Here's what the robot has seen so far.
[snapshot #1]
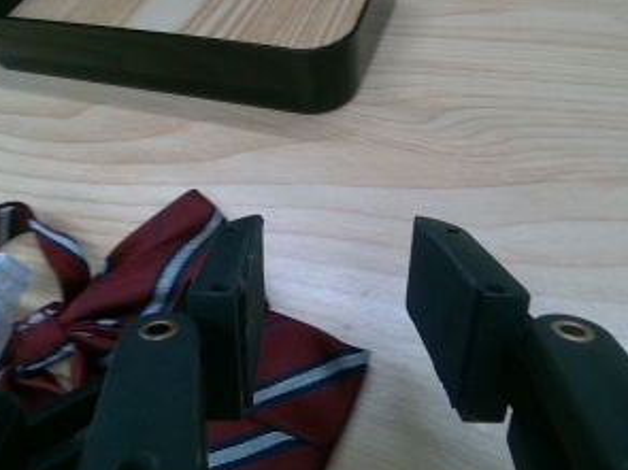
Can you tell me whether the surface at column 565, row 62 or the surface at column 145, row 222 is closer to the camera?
surface at column 145, row 222
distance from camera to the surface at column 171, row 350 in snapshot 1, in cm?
6.5
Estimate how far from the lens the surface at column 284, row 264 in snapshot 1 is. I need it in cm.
15.0
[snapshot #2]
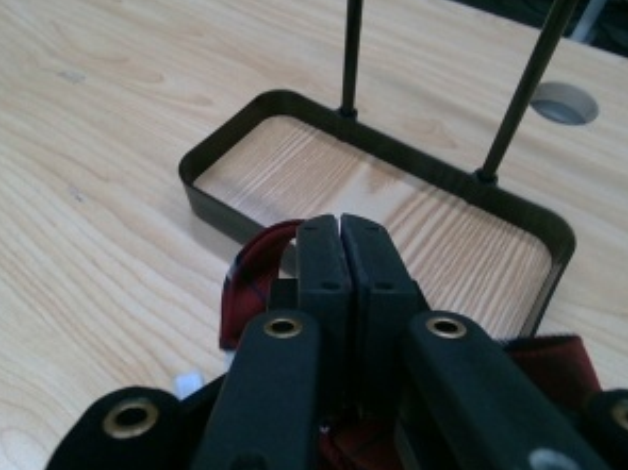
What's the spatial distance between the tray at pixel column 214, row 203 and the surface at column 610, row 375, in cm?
21.1
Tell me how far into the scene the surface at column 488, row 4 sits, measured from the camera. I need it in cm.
160.9
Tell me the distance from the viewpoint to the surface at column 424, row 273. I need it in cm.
24.2
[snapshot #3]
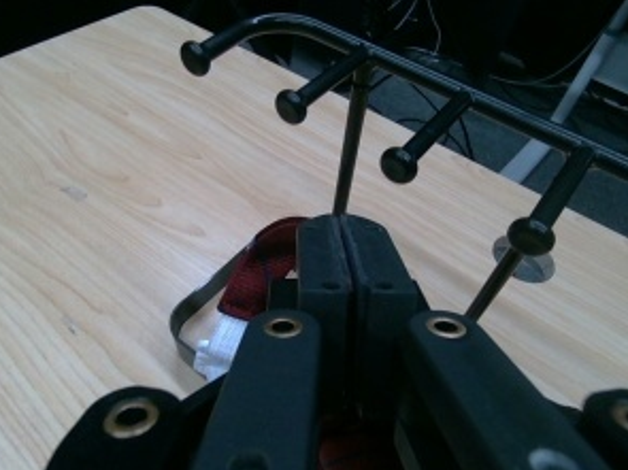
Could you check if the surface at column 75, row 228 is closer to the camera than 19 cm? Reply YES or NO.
NO
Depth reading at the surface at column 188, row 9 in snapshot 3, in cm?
139.4
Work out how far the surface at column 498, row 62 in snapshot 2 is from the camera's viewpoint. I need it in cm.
36.9
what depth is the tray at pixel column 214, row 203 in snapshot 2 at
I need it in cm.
24.2
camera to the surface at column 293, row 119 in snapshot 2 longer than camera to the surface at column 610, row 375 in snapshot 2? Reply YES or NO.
YES
